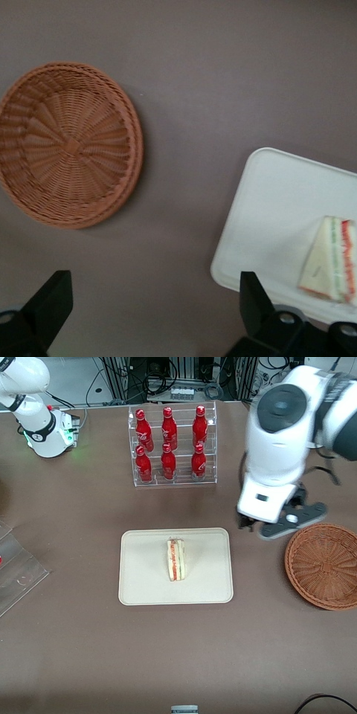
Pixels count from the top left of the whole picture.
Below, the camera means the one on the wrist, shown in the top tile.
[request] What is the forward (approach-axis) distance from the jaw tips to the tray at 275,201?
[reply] 346 millimetres.
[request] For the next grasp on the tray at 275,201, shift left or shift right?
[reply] Right.
